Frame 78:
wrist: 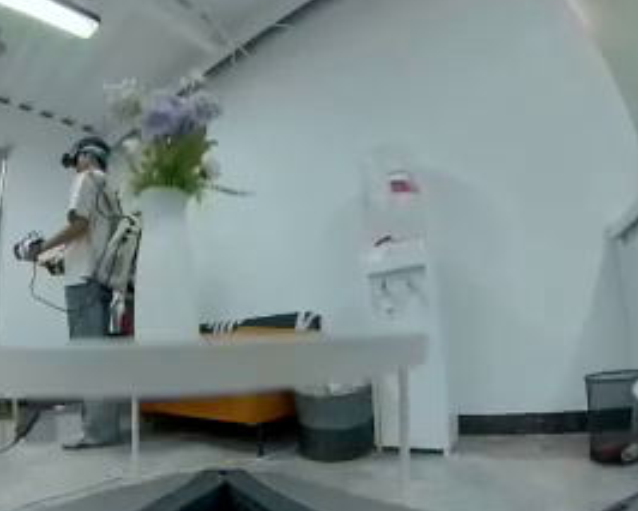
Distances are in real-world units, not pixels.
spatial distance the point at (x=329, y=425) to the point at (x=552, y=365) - 1.0 m.
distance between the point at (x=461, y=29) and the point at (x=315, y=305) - 1.7 m.
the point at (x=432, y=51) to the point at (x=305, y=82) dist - 0.8 m.
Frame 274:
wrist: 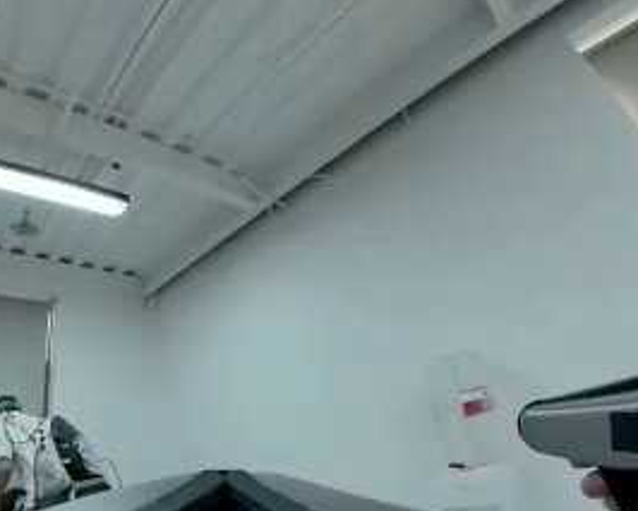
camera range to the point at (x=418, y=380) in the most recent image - 1.8 m.
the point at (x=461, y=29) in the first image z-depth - 1.8 m.
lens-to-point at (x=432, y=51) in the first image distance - 1.9 m.
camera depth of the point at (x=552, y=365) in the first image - 1.4 m.
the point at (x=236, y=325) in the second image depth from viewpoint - 2.7 m.
